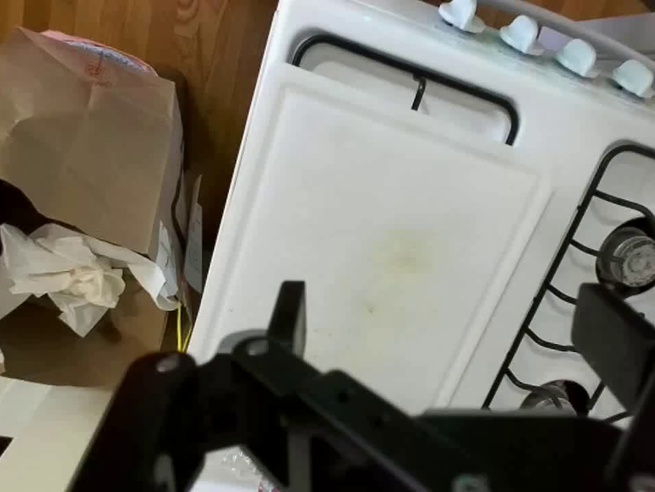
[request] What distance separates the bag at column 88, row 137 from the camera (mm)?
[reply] Approx. 595 mm
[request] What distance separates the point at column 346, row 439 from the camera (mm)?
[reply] Approx. 81 mm
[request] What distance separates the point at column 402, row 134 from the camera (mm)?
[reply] Approx. 443 mm
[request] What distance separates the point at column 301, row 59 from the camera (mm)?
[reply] Approx. 441 mm
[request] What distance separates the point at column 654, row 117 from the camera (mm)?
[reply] Approx. 502 mm
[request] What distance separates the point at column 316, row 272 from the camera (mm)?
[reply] Approx. 479 mm
